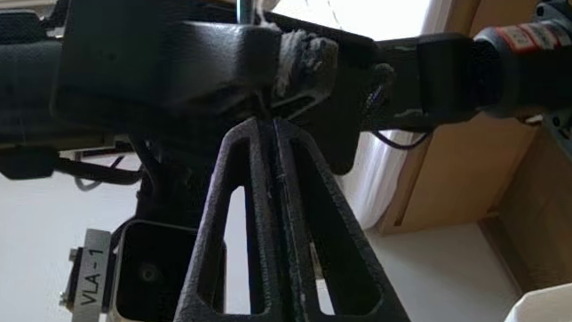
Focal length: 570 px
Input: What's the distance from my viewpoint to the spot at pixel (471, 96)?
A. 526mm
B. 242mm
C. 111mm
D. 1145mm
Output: A
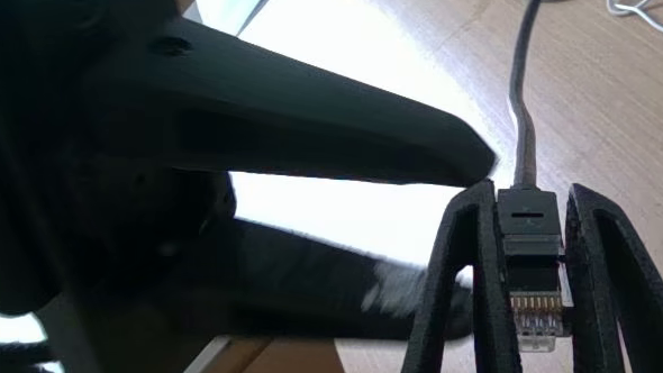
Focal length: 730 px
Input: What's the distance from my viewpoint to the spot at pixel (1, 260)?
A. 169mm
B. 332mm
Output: A
